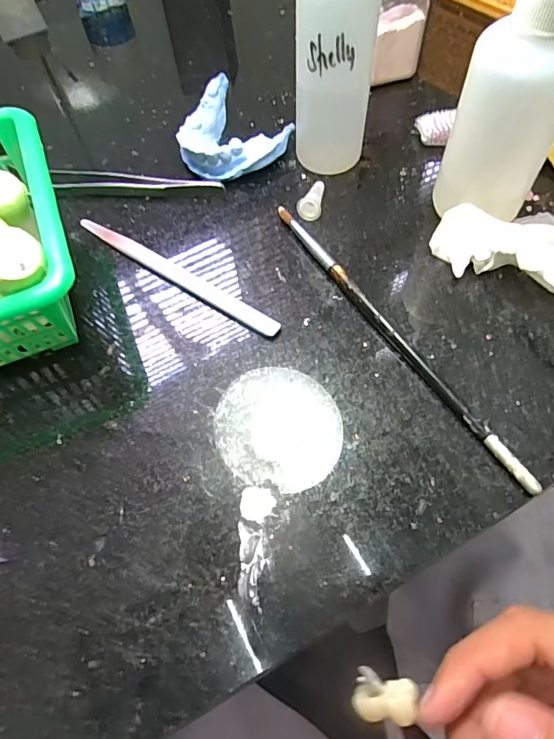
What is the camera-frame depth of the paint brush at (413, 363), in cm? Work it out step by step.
Edge pixels: (277, 211), (539, 494)
Real size across the view ≈ 18.8 cm
Apparent size = √((539 - 277)² + (494 - 211)²) = 386 px
Focal length ≈ 470 px
Distance from the camera = focal length × real size / apparent size = 470 × 18.8 / 386 = 22.9 cm
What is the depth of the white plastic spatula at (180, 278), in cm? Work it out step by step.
Edge pixels: (81, 220), (278, 333)
Real size across the view ≈ 12.3 cm
Apparent size = √((278 - 81)² + (333 - 220)²) = 227 px
Distance from the camera = focal length × real size / apparent size = 470 × 12.3 / 227 = 25.5 cm
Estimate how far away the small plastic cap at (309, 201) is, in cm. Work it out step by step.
Edge pixels: (316, 181), (311, 222)
Real size across the view ≈ 2.4 cm
Apparent size = √((316 - 311)² + (222 - 181)²) = 41 px
Distance from the camera = focal length × real size / apparent size = 470 × 2.4 / 41 = 27.5 cm
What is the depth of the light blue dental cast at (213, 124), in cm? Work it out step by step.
Edge pixels: (203, 93), (285, 152)
Real size across the view ≈ 6.3 cm
Apparent size = √((285 - 203)² + (152 - 93)²) = 101 px
Distance from the camera = focal length × real size / apparent size = 470 × 6.3 / 101 = 29.3 cm
